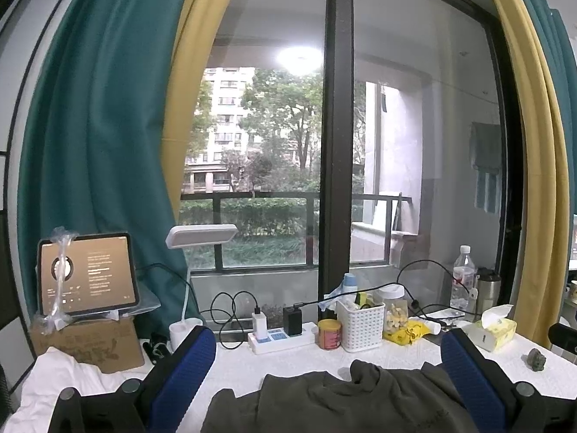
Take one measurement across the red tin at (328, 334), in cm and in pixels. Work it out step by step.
True size: about 7.6 cm
Edges: (328, 350), (330, 319)
Size in the image = sqrt((330 - 328)^2 + (350 - 319)^2) = 31 px
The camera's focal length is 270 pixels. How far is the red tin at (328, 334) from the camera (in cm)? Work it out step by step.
Depth = focal length * true size / size in the image = 270 * 7.6 / 31 = 66.2 cm
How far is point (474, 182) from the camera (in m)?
0.886
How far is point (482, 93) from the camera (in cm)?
83.4
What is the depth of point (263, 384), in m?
0.443
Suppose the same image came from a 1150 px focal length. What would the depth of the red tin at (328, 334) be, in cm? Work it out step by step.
Depth = focal length * true size / size in the image = 1150 * 7.6 / 31 = 281.9 cm
